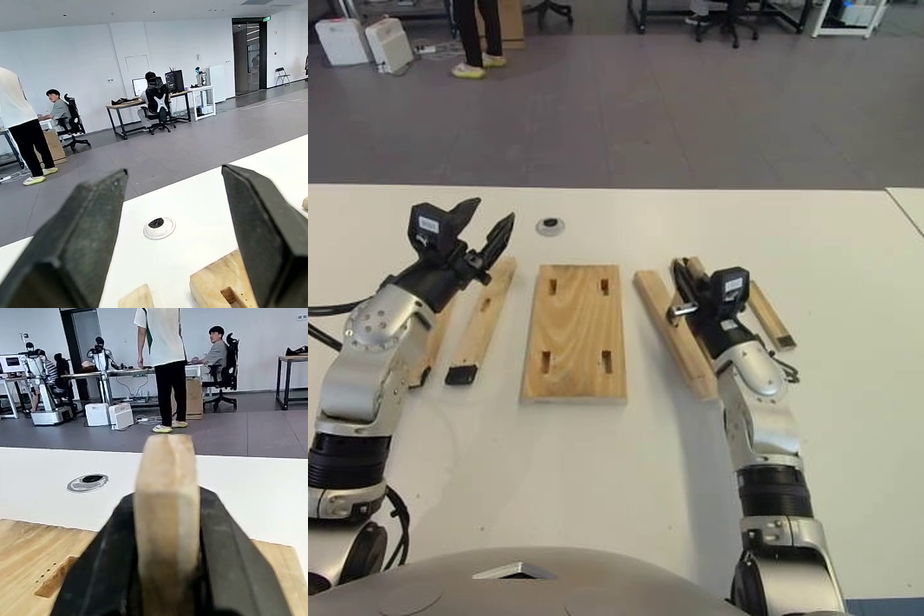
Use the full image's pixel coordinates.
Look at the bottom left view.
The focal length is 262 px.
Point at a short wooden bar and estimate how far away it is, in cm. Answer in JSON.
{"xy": [167, 494], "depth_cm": 5.7}
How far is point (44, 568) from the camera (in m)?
0.203
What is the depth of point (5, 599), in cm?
18.1
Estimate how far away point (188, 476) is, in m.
0.062
